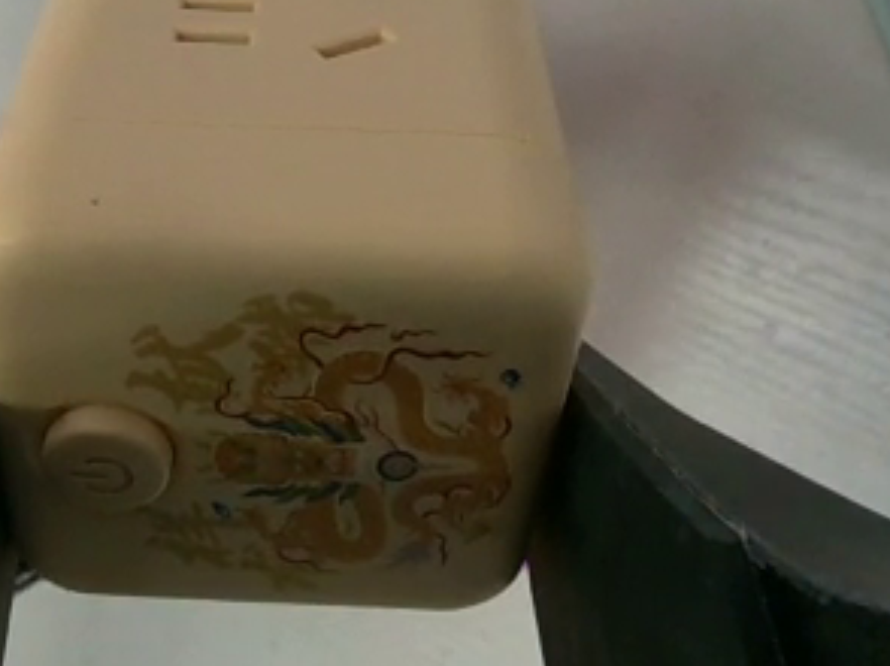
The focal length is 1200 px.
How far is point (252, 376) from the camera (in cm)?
10.7
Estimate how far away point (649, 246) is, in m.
0.224
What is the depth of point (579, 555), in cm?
11.4
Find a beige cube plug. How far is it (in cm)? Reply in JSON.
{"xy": [264, 276], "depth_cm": 10.1}
